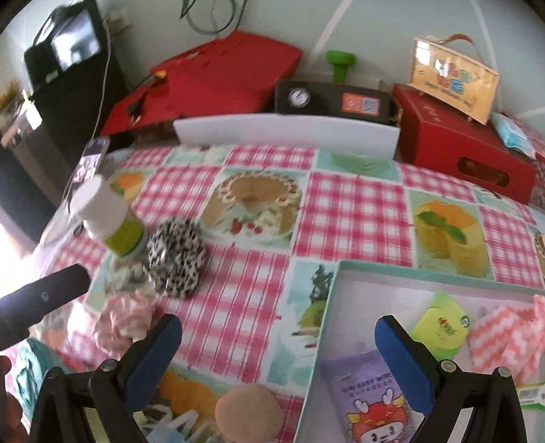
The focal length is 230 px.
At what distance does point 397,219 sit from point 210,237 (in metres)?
0.208

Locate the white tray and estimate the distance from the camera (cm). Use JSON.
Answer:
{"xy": [360, 315], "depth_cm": 17.3}

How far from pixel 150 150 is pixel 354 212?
14.94 inches

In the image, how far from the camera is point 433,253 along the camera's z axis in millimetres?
201

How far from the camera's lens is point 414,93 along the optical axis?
40.0cm

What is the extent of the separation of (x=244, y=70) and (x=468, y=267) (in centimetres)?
44.7

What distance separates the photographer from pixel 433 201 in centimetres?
24.2

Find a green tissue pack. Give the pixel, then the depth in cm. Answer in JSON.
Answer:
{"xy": [443, 325], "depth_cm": 13.2}

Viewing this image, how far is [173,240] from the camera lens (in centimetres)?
21.1

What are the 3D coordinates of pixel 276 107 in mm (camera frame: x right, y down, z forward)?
(5, -180, 335)

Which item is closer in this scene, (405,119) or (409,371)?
(409,371)

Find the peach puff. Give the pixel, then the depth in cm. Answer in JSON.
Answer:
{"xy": [249, 414], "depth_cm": 12.2}

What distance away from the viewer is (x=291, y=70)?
420mm

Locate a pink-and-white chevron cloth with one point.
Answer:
(514, 337)

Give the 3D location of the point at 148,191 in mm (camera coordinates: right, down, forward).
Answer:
(-188, -50, 316)

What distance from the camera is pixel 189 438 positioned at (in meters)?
0.111

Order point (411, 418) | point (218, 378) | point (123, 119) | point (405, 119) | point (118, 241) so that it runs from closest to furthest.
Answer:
point (411, 418) → point (218, 378) → point (118, 241) → point (405, 119) → point (123, 119)

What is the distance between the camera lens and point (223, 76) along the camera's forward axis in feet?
1.104

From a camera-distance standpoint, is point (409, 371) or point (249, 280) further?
point (249, 280)

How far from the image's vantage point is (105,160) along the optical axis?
386 mm

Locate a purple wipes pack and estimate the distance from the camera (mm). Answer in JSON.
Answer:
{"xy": [374, 401], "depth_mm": 113}

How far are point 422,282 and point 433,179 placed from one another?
179mm
